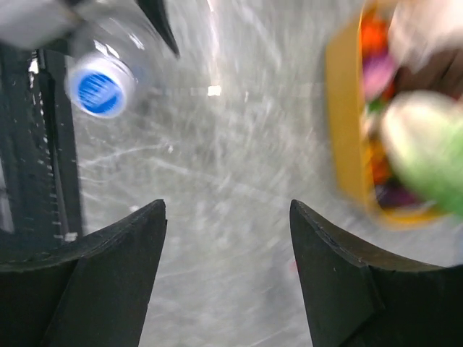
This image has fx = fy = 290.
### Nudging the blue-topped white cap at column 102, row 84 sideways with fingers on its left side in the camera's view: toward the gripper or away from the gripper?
toward the gripper

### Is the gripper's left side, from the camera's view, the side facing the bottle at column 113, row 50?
yes

